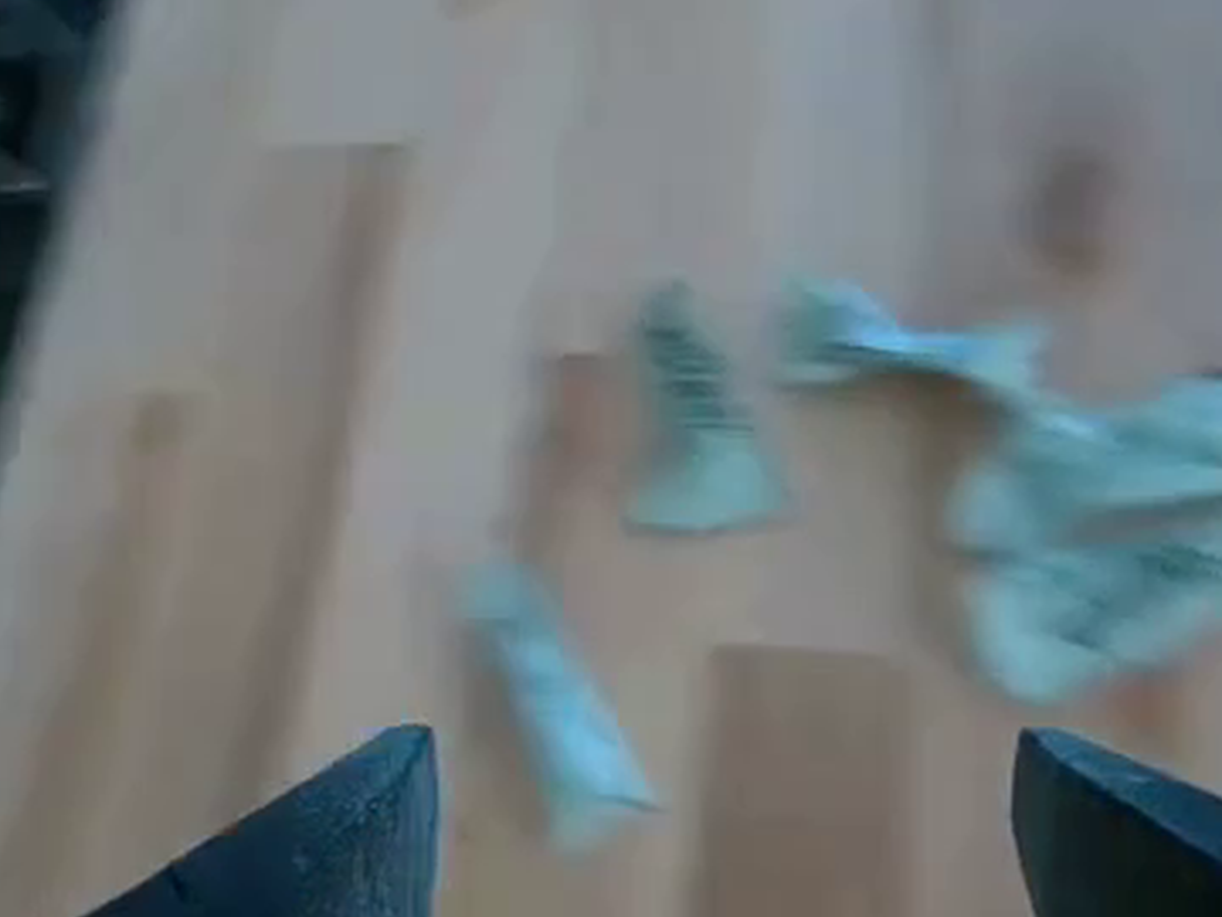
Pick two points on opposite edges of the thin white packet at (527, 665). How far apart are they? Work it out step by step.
True size ≈ 6.3 cm
Edge pixels: (480, 570), (610, 831)
Size in the image = sqrt((610 - 480)^2 + (831 - 570)^2) = 292 px
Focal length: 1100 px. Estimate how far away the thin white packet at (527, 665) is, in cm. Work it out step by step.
Distance = focal length * true size / size in the image = 1100 * 6.3 / 292 = 23.7 cm
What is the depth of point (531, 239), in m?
0.261
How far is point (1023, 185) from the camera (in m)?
0.240
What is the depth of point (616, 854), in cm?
21.9
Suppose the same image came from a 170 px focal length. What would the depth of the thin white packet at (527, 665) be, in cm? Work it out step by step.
Distance = focal length * true size / size in the image = 170 * 6.3 / 292 = 3.7 cm
